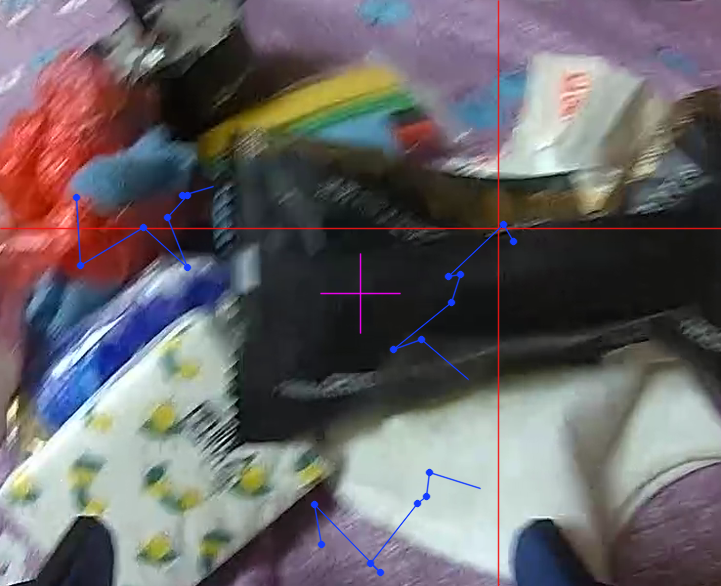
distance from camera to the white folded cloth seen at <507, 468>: 13 cm
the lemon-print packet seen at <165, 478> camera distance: 13 cm
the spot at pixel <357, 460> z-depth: 15 cm
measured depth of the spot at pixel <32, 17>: 37 cm
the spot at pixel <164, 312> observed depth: 16 cm
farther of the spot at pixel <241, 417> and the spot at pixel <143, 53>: the spot at pixel <143, 53>
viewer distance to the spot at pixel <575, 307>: 12 cm
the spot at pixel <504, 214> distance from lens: 14 cm
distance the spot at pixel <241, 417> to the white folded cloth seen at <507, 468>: 6 cm
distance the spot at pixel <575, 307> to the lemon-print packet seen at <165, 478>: 10 cm
